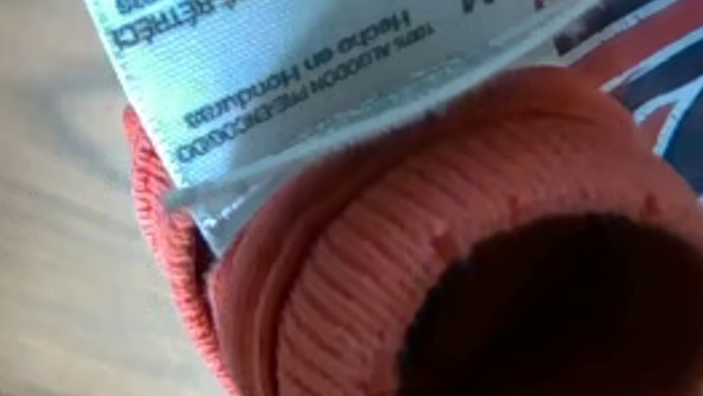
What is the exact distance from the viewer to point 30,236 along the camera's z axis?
0.332m

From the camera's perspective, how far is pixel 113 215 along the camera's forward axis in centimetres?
31.4

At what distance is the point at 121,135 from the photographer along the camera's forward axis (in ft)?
0.961

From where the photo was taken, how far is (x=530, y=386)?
79 mm

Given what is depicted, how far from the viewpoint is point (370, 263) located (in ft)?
0.203

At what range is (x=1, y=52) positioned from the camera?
287 millimetres

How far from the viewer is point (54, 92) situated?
29.0 centimetres

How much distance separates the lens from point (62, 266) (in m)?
0.337

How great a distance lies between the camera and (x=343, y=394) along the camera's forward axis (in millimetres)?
65
